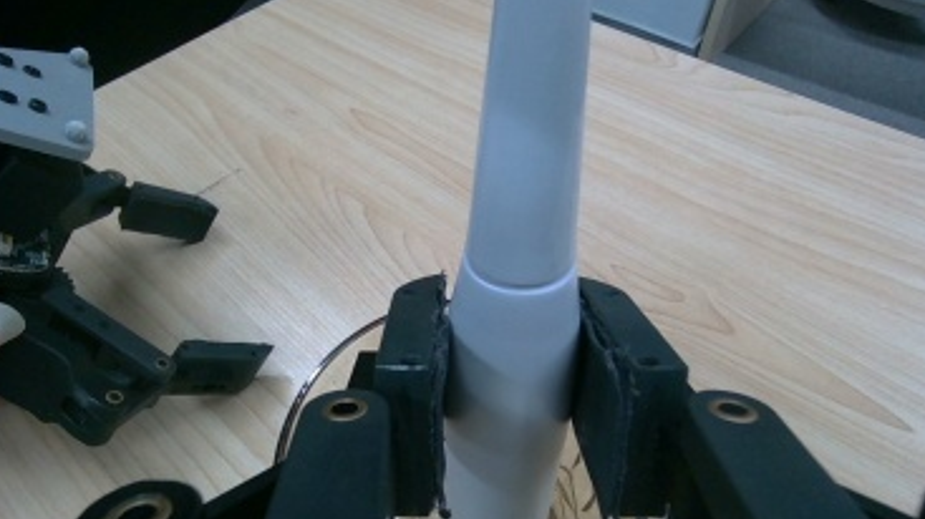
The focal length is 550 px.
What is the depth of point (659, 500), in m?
0.078
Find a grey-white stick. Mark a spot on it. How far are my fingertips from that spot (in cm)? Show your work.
Where the fingertips would meet: pixel (501, 318), depth ≈ 11.2 cm
Grey-white stick: pixel (517, 273), depth ≈ 8.0 cm
Ahead = object depth − fingertip depth = 8.0 − 11.2 = -3.2 cm
Right of the fingertips ≈ 0.0 cm
Down from the fingertips ≈ -0.8 cm
Distance = √(ahead² + right² + down²) = √((-3.2)² + 0.0² + (-0.8)²) = 3.3 cm
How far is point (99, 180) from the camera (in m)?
0.244
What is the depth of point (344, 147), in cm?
32.9
